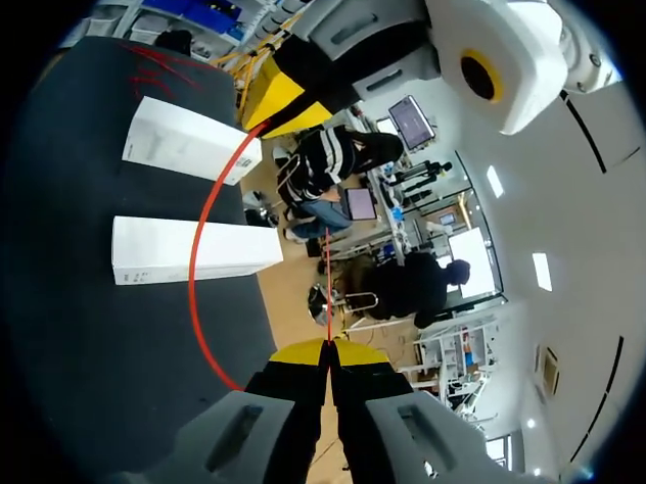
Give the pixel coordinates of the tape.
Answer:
(191, 276)

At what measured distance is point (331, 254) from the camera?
2.089 m

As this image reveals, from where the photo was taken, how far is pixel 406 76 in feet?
0.322

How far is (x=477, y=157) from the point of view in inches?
144.63

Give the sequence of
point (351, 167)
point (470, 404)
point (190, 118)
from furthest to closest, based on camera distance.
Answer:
point (470, 404), point (351, 167), point (190, 118)

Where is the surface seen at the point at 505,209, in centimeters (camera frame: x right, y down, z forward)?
(366.1, -67.9, 315.0)

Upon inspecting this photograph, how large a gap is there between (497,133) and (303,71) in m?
3.850

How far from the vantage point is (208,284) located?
347 millimetres

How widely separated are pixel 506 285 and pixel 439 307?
4.632 meters

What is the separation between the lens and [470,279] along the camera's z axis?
161.7 centimetres

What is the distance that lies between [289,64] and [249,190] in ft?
5.345

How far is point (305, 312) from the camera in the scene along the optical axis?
1631mm

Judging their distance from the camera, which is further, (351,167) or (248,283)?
(351,167)

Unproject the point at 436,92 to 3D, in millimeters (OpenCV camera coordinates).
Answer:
(1910, -2574, 2628)

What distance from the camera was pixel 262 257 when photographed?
33.5 cm

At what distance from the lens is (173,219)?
1.058ft

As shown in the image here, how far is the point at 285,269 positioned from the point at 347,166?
930mm

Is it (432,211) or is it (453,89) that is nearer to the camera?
(453,89)
